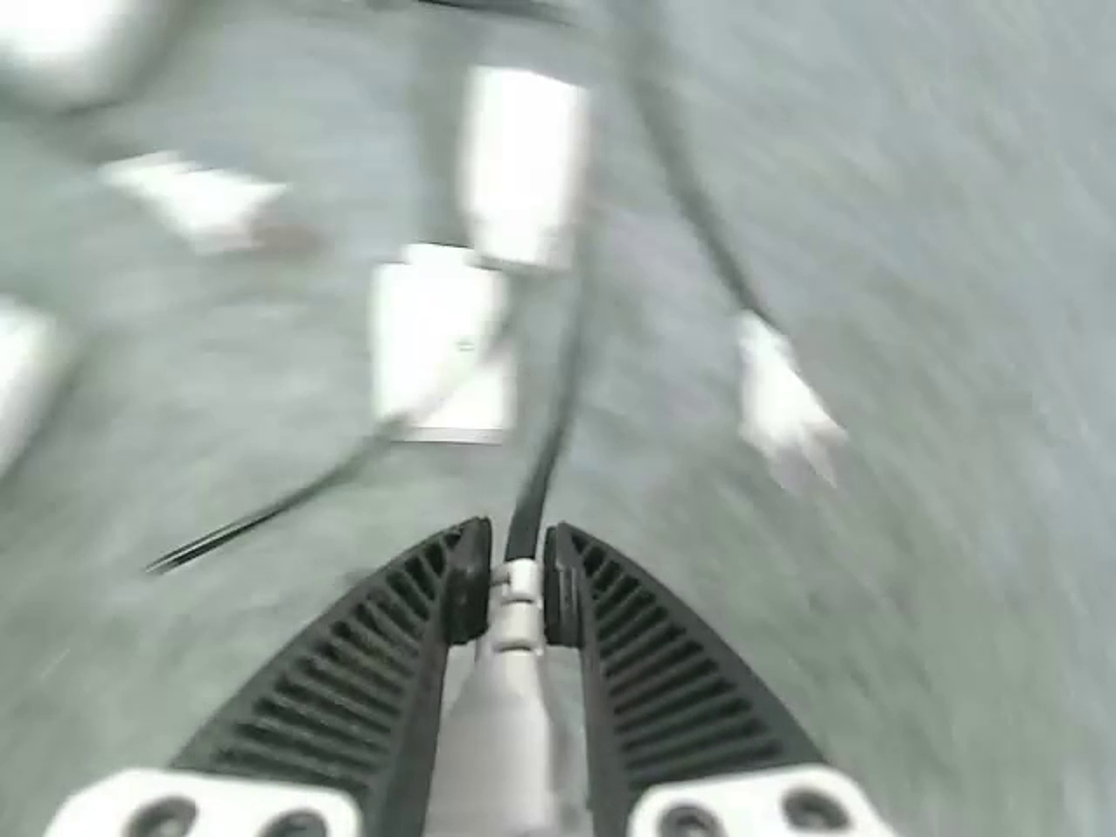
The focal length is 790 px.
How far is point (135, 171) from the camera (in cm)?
24.2
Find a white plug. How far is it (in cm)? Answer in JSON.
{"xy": [529, 117], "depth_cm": 25.9}
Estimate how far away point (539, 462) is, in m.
0.239
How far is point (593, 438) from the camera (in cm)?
24.2
